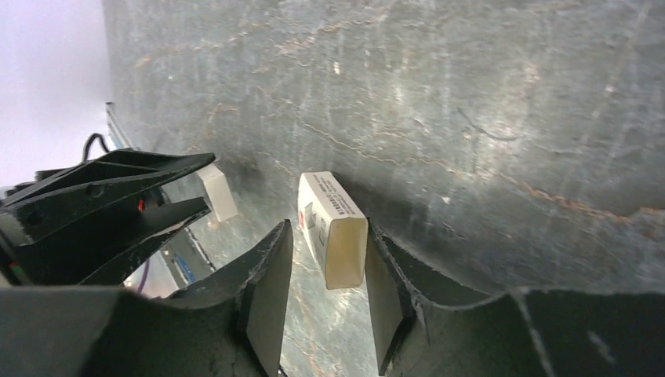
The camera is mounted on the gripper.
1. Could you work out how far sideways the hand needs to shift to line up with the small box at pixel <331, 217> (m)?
0.002 m to the right
